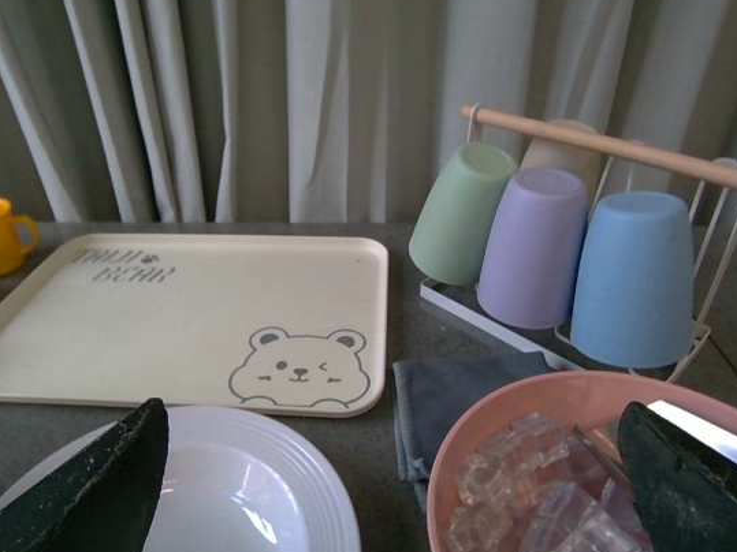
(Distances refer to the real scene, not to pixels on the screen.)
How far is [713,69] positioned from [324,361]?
0.505 m

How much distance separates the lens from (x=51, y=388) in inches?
17.02

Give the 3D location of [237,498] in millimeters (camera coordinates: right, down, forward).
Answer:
(-82, 139, 333)

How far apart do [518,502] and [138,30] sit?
0.557m

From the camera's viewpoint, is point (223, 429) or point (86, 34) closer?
point (223, 429)

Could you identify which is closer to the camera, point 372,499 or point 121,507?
point 121,507

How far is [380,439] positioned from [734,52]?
1.788 feet

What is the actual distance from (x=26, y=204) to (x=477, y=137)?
595 millimetres

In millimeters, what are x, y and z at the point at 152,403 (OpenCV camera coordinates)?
(-38, 23, 94)

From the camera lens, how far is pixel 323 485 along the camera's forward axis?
0.314 m

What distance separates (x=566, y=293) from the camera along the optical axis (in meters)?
0.400

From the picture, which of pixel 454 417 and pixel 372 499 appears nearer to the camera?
pixel 372 499

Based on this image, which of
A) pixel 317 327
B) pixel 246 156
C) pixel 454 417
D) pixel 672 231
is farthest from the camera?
pixel 246 156

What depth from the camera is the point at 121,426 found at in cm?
8.5

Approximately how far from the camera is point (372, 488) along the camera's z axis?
35.3cm

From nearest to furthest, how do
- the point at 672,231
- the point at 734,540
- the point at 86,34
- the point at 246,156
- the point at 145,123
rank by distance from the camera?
the point at 734,540
the point at 672,231
the point at 86,34
the point at 145,123
the point at 246,156

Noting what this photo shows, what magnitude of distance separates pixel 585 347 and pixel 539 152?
18.1 cm

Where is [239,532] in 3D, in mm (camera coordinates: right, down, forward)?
(-78, 155, 319)

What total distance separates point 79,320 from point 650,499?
53.2 cm

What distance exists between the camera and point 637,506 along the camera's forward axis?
9.4 cm

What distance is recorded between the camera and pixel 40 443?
0.385 metres

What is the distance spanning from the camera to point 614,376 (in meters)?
0.308

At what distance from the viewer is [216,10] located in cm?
55.2
